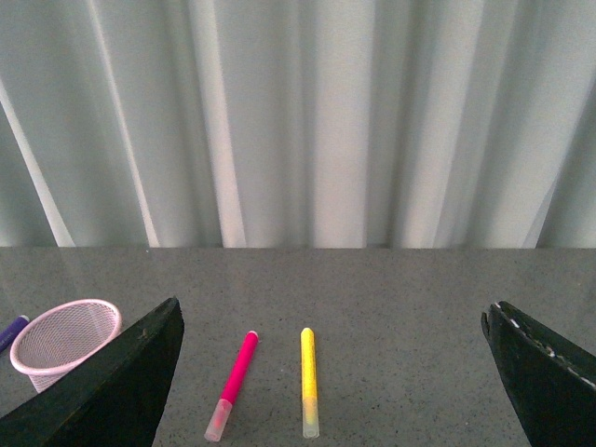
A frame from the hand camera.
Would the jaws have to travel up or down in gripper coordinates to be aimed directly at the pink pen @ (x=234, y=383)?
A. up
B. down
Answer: B
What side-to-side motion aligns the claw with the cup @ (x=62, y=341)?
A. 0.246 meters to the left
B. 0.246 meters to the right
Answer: A
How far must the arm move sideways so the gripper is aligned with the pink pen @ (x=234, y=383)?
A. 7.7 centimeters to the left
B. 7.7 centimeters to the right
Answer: A
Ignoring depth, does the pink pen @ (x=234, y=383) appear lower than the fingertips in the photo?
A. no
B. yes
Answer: B
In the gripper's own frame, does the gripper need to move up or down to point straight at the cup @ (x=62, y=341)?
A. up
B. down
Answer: B
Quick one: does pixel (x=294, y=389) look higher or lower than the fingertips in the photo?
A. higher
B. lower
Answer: B
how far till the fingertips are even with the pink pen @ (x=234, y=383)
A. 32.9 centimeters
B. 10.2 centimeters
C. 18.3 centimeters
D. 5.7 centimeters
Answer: C
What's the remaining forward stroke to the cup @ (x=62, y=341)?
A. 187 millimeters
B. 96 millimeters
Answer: A
